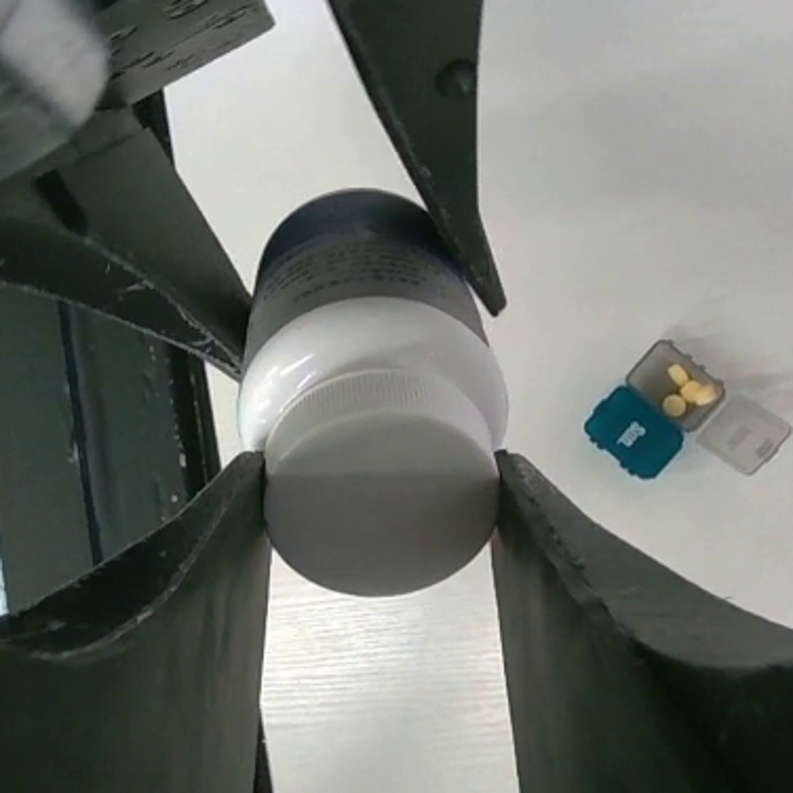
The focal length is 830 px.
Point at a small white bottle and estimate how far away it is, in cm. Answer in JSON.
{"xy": [374, 397], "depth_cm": 12.9}
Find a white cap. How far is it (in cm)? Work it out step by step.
Pixel: (378, 456)
Edges: (266, 482), (496, 482)
Span in the image = 496 − 266 = 230 px
Actual span ≈ 3.7 cm
Distance = focal length × actual span / span in the image = 830 × 3.7 / 230 = 13.4 cm
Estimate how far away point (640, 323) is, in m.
0.397
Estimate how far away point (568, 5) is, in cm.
40.8
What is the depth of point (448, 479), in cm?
13.2
